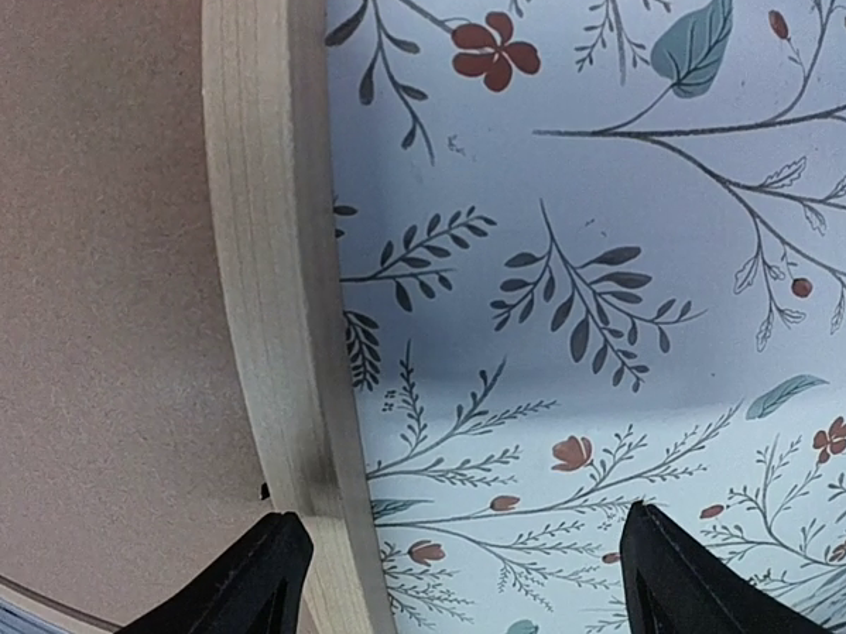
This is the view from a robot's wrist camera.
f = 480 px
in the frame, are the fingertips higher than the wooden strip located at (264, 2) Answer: No.
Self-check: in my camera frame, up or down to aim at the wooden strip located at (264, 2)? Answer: Up.
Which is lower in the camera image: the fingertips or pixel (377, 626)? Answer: Pixel (377, 626).
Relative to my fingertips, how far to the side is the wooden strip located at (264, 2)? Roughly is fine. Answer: 36 millimeters to the left.
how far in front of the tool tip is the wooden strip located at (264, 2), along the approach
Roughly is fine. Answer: Approximately 25 millimeters.
